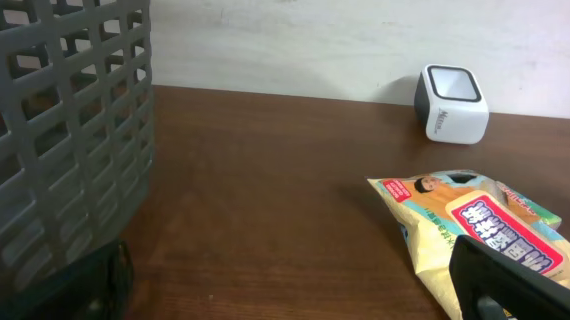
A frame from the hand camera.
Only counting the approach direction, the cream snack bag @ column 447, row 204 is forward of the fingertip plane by 7.1 in.
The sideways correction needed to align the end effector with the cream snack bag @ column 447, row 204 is 5.8 in right.
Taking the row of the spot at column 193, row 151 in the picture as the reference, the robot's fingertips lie below it.
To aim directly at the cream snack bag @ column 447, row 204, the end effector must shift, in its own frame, down.
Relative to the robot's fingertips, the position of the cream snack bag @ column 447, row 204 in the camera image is higher.
